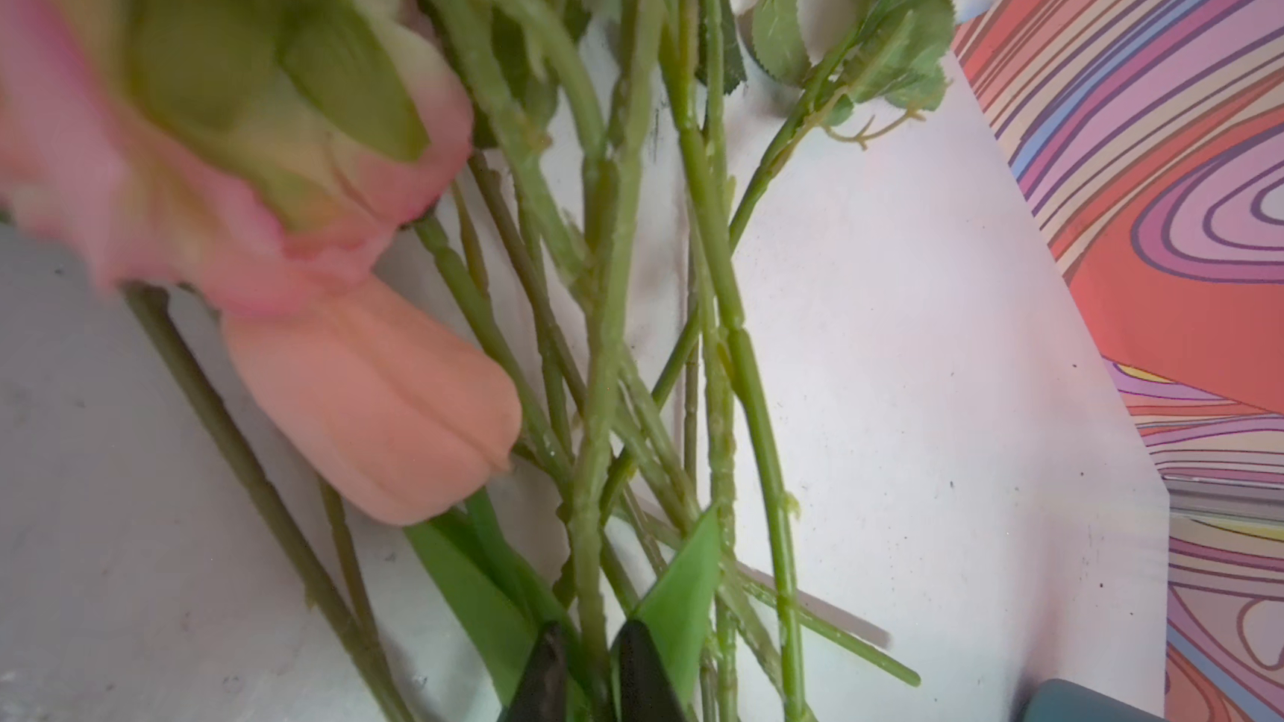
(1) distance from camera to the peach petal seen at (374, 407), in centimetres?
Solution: 7.5 cm, roughly.
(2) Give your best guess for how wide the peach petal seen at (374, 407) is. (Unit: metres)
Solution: The peach petal seen at (374, 407): about 0.036 m.
